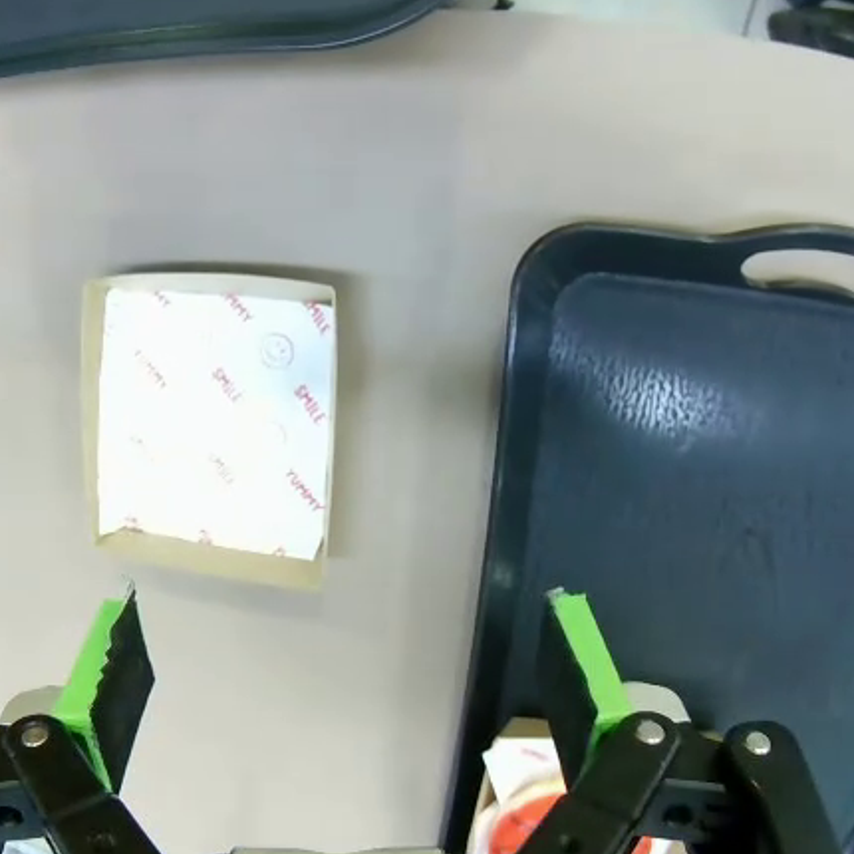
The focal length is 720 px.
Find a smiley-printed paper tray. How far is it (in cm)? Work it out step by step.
Location: (209, 368)
Endpoints: (209, 275), (209, 572)
Apparent size = 572 - 275 = 297 px
Actual size ~ 15.5 cm
Depth = focal length * actual size / apparent size = 720 * 15.5 / 297 = 37.6 cm
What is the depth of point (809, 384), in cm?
28.1
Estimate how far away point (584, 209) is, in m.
0.300
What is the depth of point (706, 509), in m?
0.305
